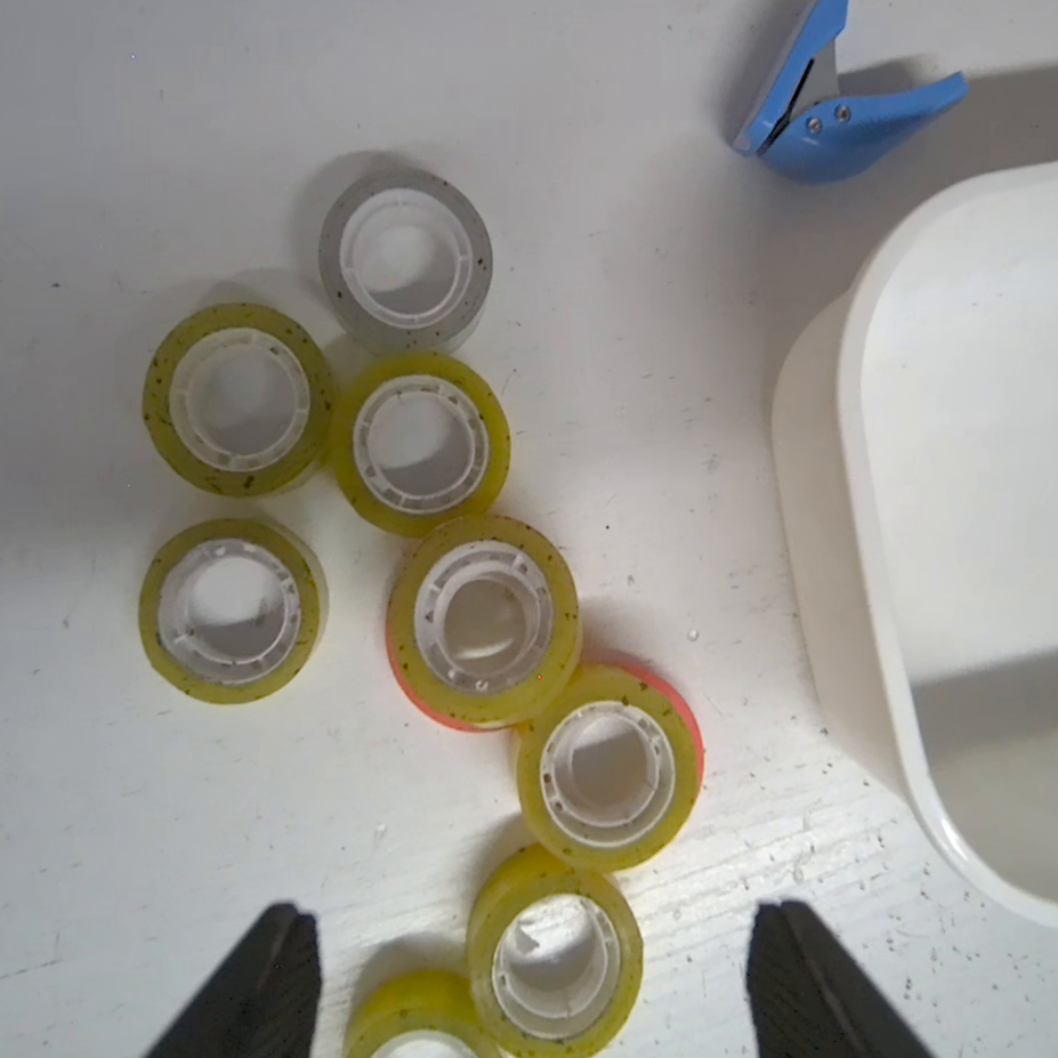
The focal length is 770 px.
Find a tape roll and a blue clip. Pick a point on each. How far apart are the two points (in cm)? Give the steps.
Tape roll: pixel (556, 943), depth ≈ 22.4 cm
Blue clip: pixel (815, 129), depth ≈ 21.9 cm
Difference across the image ≈ 23.2 cm
Depth difference = 22.4 - 21.9 = 0.5 cm
Total distance = √(difference across the image² + depth difference²) = √(23.2² + 0.5²) = 23.2 cm
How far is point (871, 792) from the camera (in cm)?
23.7
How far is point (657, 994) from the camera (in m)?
0.227
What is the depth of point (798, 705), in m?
0.235
